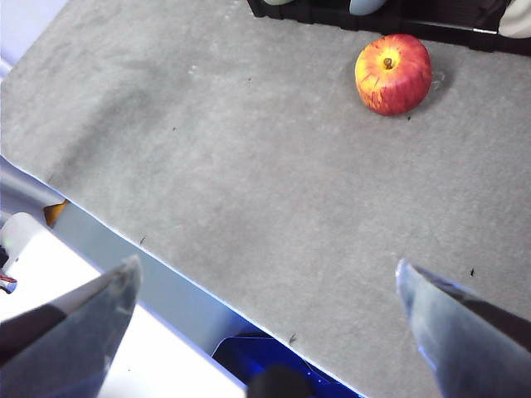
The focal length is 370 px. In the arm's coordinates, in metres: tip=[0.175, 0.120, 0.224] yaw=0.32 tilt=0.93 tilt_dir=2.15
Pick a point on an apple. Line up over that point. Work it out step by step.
Apple: at (393, 65)
Where the gripper would land: (353, 351)
Gap right in the picture ~ 0.069 m
Gap up in the picture ~ 0.234 m
Picture right, in the arm's axes = (cos(yaw), sin(yaw)) = (cos(0.32), sin(0.32)) = (0.949, 0.315)
Picture up, in the arm's axes = (-sin(yaw), cos(yaw)) = (-0.315, 0.949)
Move = gap right * picture right + gap up * picture up = 0.069 * (0.949, 0.315) + 0.234 * (-0.315, 0.949) = (-0.008, 0.244) m
New position = tip + move = (0.175, 0.120) + (-0.008, 0.244) = (0.167, 0.364) m
Length of the move = sqrt((-0.008)**2 + 0.244**2) = 0.244 m
Lined up before the move (within 0.02 m)? 0.244 >= 0.02, so no
